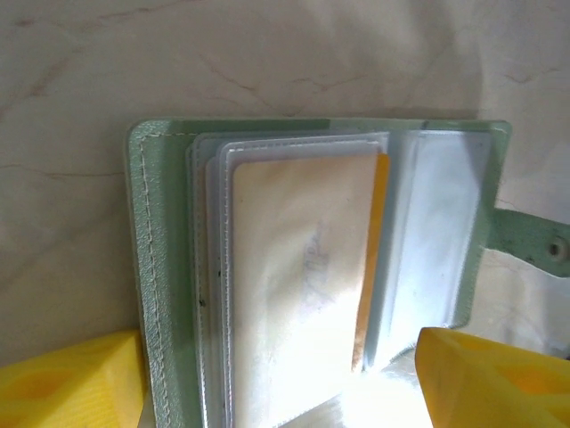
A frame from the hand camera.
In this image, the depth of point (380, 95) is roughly 12 cm.
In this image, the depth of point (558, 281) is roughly 27 cm.
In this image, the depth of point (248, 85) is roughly 9 cm.
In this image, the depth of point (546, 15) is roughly 16 cm.
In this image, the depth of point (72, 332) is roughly 8 cm.
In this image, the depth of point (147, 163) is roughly 8 cm.
